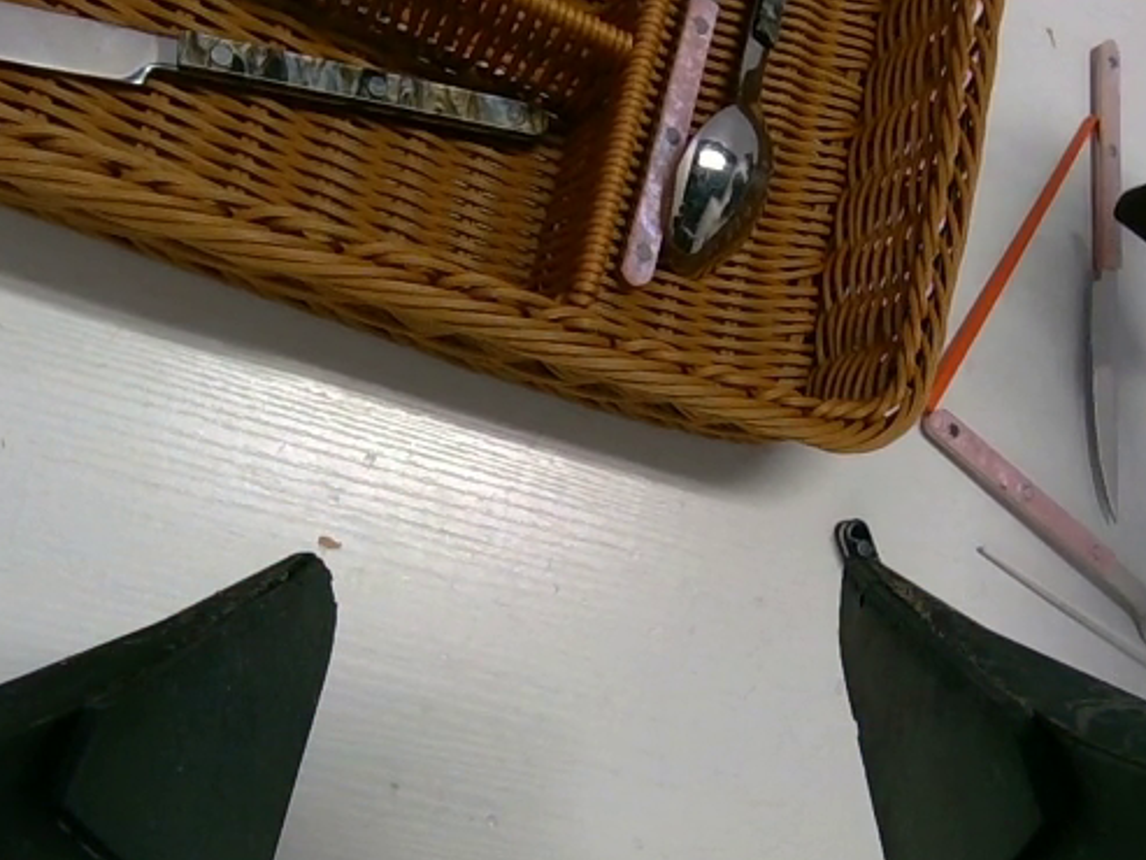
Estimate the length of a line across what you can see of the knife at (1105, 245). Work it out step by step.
Physical size: about 23.2 cm
Endpoints: (1103, 510), (1107, 42)
Size in the image = sqrt((1107 - 1103)^2 + (510 - 42)^2) = 468 px
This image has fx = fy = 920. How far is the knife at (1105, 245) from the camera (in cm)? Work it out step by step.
Depth = focal length * physical size / size in the image = 920 * 23.2 / 468 = 45.6 cm
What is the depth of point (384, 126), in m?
0.30
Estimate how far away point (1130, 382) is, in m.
0.43
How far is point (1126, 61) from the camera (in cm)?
45.5
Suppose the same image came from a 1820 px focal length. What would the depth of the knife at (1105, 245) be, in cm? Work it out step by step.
Depth = focal length * physical size / size in the image = 1820 * 23.2 / 468 = 90.2 cm
